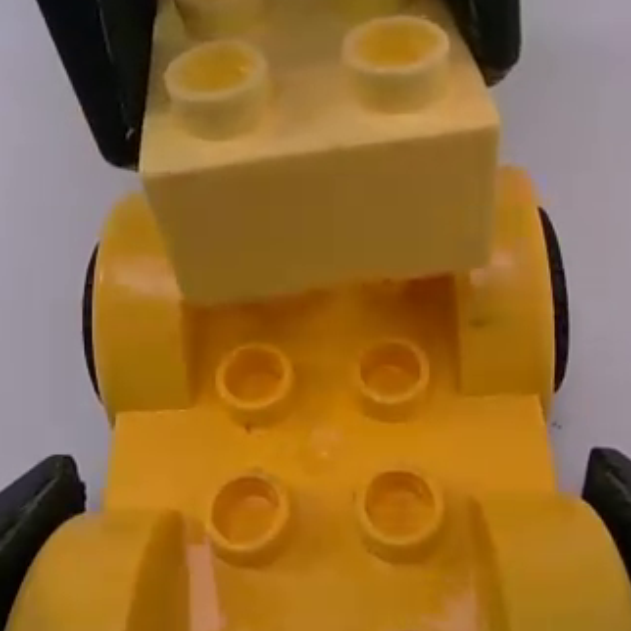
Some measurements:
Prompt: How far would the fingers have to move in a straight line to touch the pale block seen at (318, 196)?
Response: about 41mm

